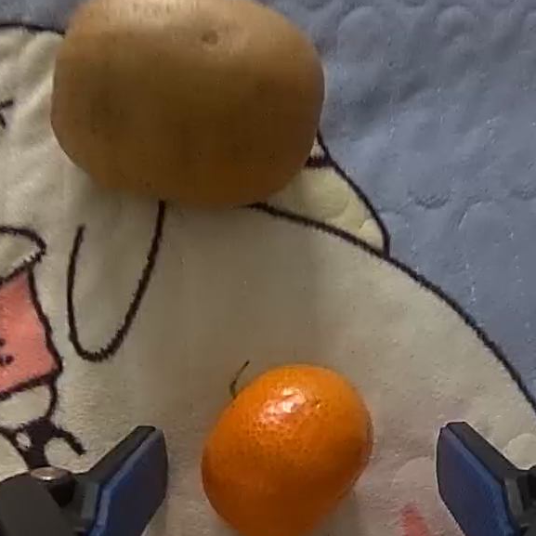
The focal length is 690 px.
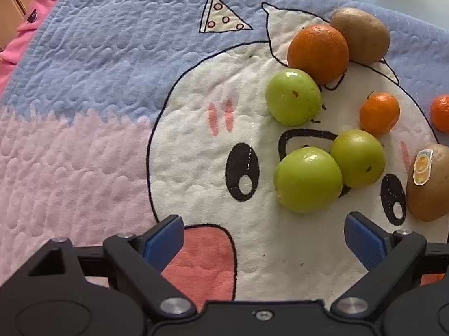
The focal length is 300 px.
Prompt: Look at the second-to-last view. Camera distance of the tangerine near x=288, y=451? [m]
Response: about 0.136 m

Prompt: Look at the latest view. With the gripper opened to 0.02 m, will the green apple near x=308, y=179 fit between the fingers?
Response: no

